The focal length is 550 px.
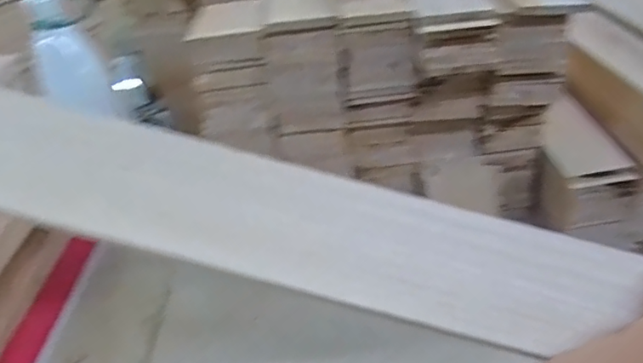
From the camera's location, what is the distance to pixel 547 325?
0.28 m

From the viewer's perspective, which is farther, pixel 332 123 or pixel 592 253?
pixel 332 123

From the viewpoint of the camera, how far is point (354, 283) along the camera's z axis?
290mm

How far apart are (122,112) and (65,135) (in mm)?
387

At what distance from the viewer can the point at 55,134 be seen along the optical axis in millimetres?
328

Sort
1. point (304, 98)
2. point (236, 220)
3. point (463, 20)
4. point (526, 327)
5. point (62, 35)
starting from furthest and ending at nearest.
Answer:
point (62, 35), point (304, 98), point (463, 20), point (236, 220), point (526, 327)

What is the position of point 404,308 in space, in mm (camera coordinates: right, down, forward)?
(44, 67, 283)

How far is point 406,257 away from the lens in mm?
298

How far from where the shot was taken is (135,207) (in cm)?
30.7

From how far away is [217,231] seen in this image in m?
0.30

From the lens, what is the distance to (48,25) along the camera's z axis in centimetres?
65.8

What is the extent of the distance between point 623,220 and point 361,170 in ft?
1.02

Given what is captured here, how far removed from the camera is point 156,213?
307mm

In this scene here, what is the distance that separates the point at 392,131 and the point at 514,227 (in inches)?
13.88

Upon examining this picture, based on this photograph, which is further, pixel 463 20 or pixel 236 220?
pixel 463 20

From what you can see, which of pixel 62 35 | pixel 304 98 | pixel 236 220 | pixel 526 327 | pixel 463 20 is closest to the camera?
pixel 526 327

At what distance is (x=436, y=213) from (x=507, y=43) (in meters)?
0.33

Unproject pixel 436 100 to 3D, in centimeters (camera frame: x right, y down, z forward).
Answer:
(12.7, -8.7, 60.2)

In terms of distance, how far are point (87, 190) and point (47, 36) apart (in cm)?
43.7

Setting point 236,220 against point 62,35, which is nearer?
point 236,220

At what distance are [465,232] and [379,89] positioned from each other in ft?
1.04

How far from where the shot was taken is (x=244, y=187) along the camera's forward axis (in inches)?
12.52

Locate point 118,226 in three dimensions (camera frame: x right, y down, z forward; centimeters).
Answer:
(-10.8, 2.5, 30.2)
